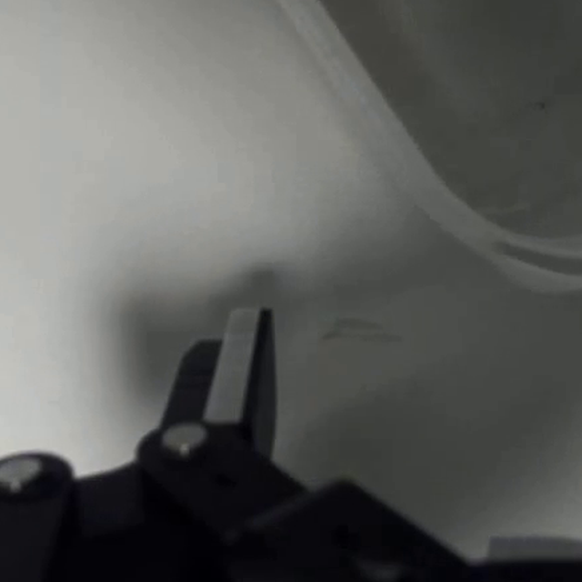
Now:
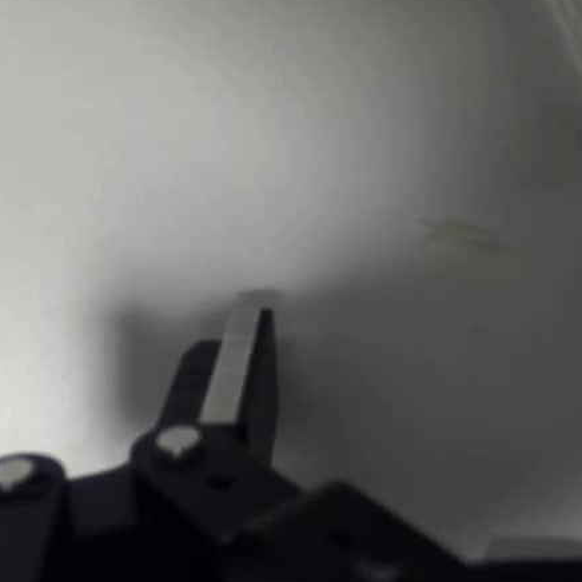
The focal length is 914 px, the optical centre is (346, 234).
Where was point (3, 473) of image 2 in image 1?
on the gripper
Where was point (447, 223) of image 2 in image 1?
[338, 323]
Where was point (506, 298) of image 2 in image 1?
[401, 383]
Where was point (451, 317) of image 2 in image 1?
[353, 407]
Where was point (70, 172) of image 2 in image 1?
out of view
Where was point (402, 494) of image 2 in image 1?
hidden
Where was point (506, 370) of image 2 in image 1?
[411, 449]
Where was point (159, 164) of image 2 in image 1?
[67, 306]
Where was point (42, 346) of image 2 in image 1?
out of view
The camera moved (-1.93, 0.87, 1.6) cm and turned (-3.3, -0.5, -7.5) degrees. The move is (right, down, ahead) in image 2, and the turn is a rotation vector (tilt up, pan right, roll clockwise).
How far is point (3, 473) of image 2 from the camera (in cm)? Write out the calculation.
Match in image 1: it moves with the camera, so can't triangulate
Estimated depth ≈ 10.7 cm
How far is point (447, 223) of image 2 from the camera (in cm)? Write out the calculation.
Match in image 1: (338, 323)
Lens distortion: small
Corrected for the turn = (338, 323) rotated by (3.3, 0.5, 7.5) degrees = (338, 269)
Disparity in x = 338 − 447 = -109 px
Pixels from centre = 338 − 346 = -8 px
Depth = (focal length × move right − pixels from centre × move ahead) ÷ disparity = (914 × (-1.93) − (-8) × 1.6) ÷ (-109) = (-1764.02 − (-12.8)) ÷ (-109) = -1751.22 ÷ (-109) = 16.1 cm
